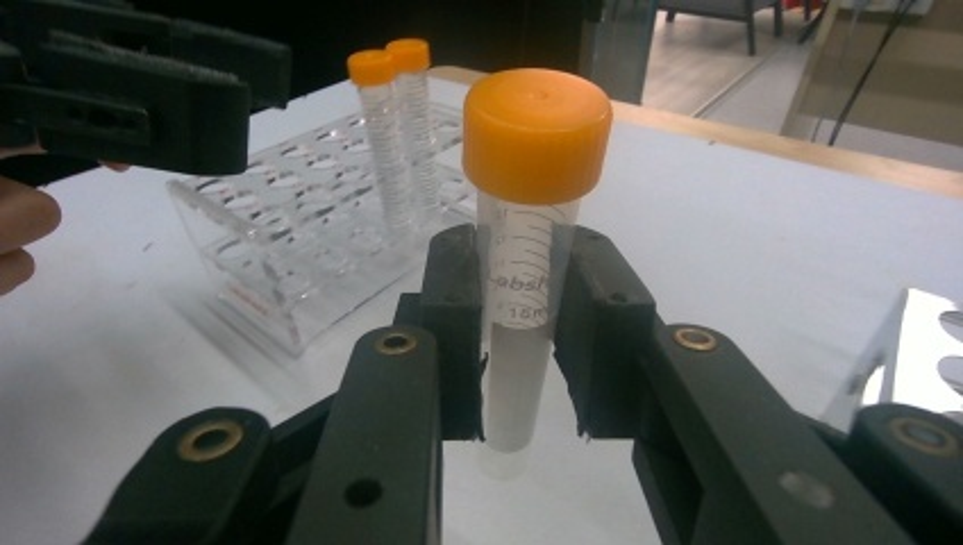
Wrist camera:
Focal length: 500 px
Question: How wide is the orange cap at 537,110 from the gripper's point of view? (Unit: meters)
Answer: 0.018 m

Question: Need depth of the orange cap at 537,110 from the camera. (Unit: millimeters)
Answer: 59 mm

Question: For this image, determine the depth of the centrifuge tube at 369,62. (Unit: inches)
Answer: 8.8 in

